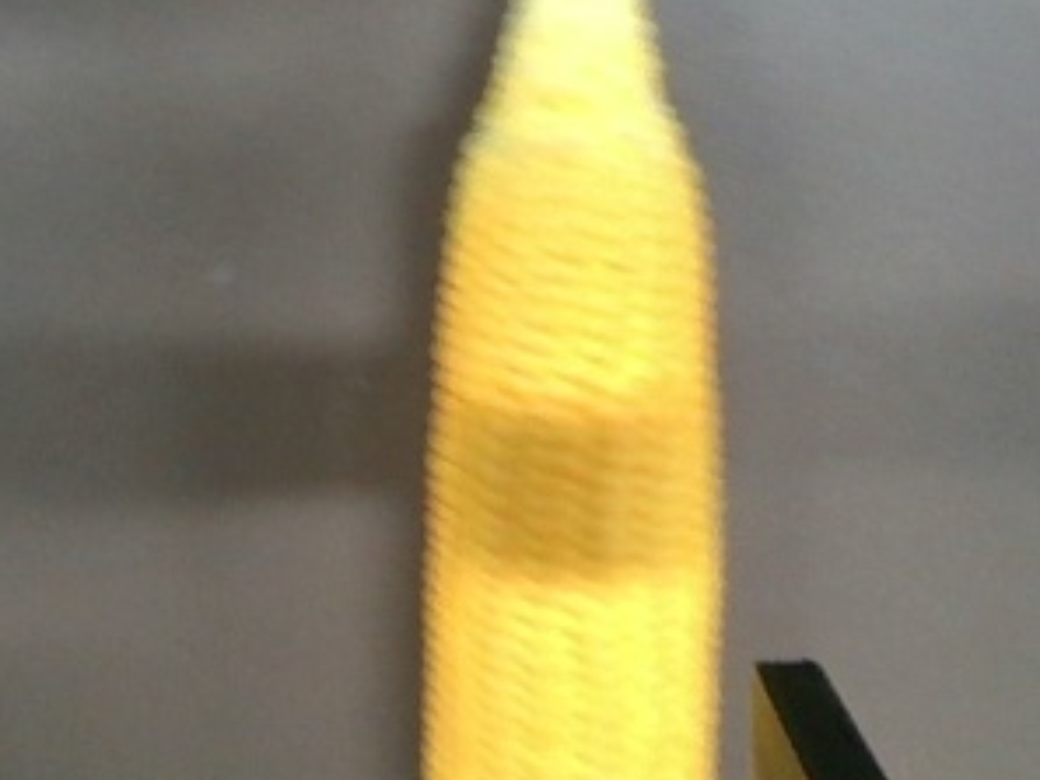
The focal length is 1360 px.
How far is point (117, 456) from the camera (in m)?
0.256
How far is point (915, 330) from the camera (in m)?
0.248
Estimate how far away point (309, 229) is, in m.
0.245
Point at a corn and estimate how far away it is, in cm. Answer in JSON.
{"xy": [572, 417], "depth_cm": 20.2}
